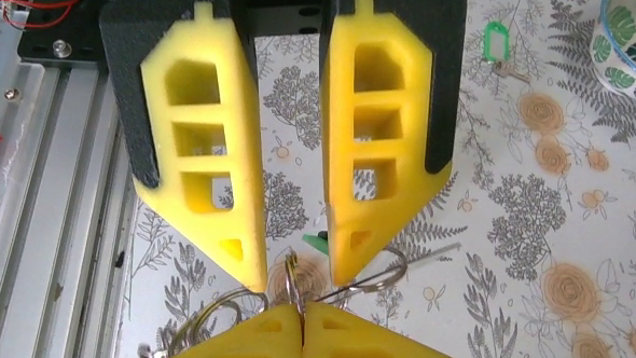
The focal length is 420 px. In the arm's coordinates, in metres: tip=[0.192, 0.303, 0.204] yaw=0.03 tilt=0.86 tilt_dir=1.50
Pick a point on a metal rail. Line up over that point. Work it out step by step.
Metal rail: at (56, 187)
Going straight down, the gripper lands at: (264, 342)
Gap right in the image ~ -0.148 m
Gap up in the image ~ 0.101 m
Image right, in the arm's axes = (cos(yaw), sin(yaw)) = (cos(0.03), sin(0.03)) = (1.000, 0.030)
Image up, in the arm's axes = (-sin(yaw), cos(yaw)) = (-0.030, 1.000)
Move = gap right * image right + gap up * image up = -0.148 * (1.000, 0.030) + 0.101 * (-0.030, 1.000) = (-0.151, 0.097) m
New position = tip + move = (0.192, 0.303) + (-0.151, 0.097) = (0.041, 0.400) m
Length of the move = sqrt((-0.151)**2 + 0.097**2) = 0.179 m
Lined up to begin with (within 0.02 m)? 0.179 >= 0.02, so no
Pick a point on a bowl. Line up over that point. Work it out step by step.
Bowl: at (619, 19)
Going straight down, the gripper lands at: (264, 342)
Gap right in the image ~ 0.312 m
Gap up in the image ~ 0.262 m
Image right, in the arm's axes = (cos(yaw), sin(yaw)) = (cos(0.03), sin(0.03)) = (1.000, 0.030)
Image up, in the arm's axes = (-sin(yaw), cos(yaw)) = (-0.030, 1.000)
Move = gap right * image right + gap up * image up = 0.312 * (1.000, 0.030) + 0.262 * (-0.030, 1.000) = (0.304, 0.271) m
New position = tip + move = (0.192, 0.303) + (0.304, 0.271) = (0.496, 0.574) m
Length of the move = sqrt(0.304**2 + 0.271**2) = 0.407 m
Lined up to begin with (within 0.02 m)? 0.407 >= 0.02, so no
